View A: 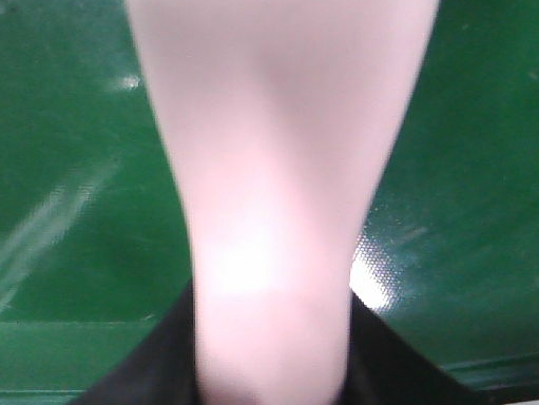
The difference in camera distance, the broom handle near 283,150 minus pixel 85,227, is -7.6 cm.
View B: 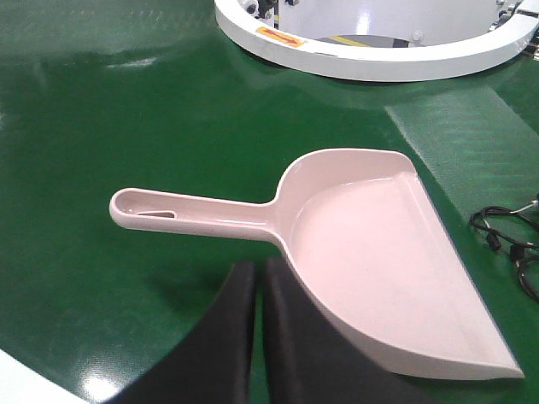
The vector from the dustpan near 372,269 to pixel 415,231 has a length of 6.5 cm.
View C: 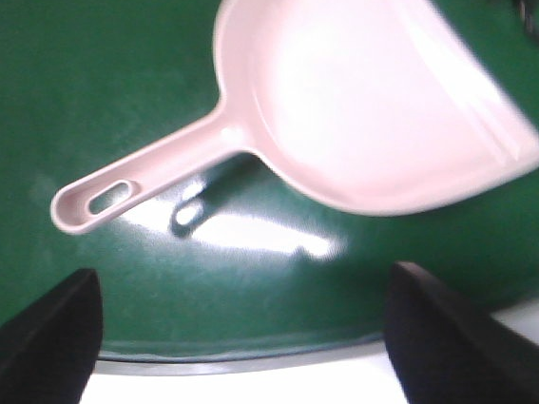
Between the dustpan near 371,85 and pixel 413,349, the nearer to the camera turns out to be pixel 413,349.
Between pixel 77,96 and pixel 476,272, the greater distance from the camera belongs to pixel 77,96.
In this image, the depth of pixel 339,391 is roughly 32.2 cm.
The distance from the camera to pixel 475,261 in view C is 32.4 cm.
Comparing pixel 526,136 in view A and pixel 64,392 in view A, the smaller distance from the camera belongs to pixel 526,136 in view A.
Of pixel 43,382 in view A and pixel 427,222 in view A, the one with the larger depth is pixel 43,382 in view A.
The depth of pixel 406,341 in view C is 10.7 cm.
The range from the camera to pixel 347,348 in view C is 32.8 cm.
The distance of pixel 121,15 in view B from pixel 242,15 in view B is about 25.8 cm.
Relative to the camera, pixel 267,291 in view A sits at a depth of 10.0 cm.
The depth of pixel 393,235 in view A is 15.8 cm.
